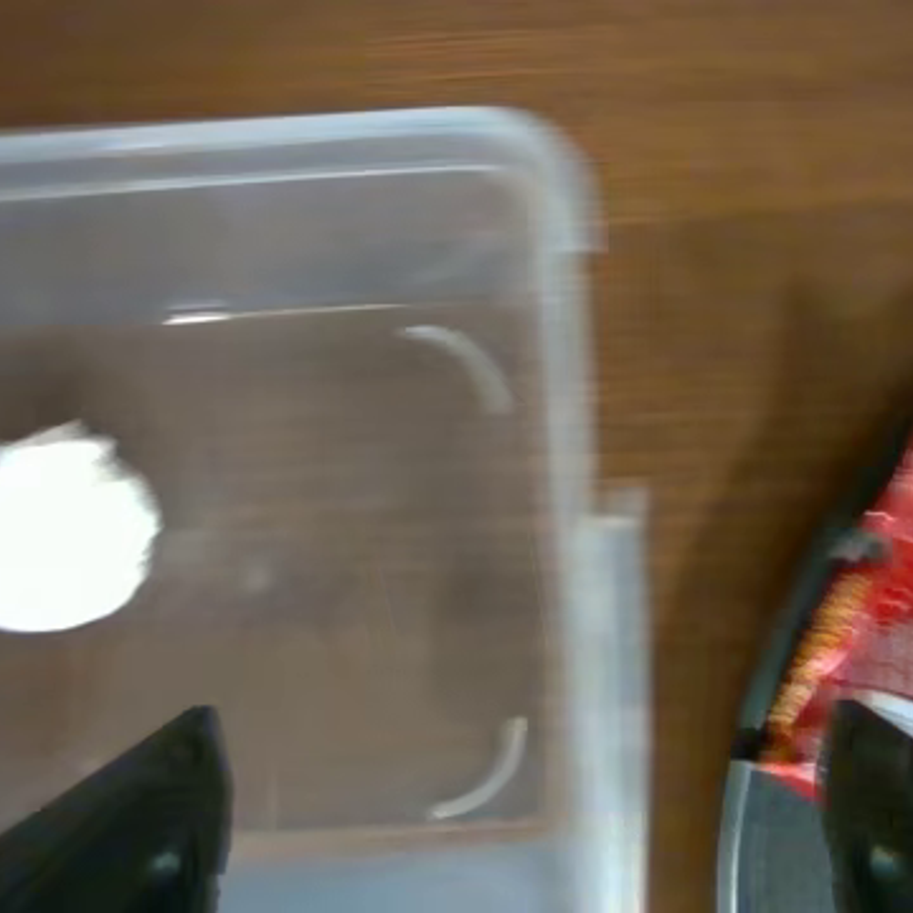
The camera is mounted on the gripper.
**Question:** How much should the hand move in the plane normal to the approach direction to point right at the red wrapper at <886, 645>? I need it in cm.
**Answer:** Right: 9.6 centimeters; down: 7.0 centimeters

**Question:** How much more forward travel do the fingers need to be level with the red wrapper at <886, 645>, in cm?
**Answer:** About 10.5 centimeters

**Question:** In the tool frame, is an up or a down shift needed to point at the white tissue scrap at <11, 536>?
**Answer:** Down

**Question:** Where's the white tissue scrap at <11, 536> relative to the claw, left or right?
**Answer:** Left

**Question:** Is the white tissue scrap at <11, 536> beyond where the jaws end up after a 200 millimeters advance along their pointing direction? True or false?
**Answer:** False

